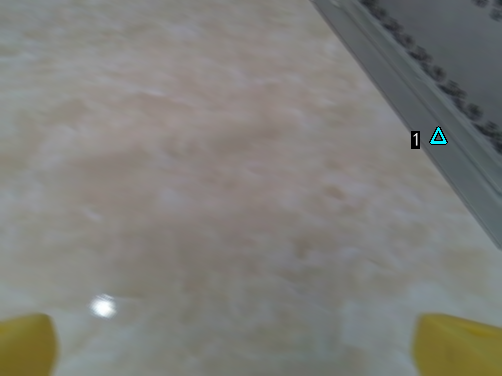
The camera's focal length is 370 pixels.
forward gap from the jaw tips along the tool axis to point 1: 20.7 centimetres
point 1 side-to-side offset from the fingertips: right: 16.1 centimetres
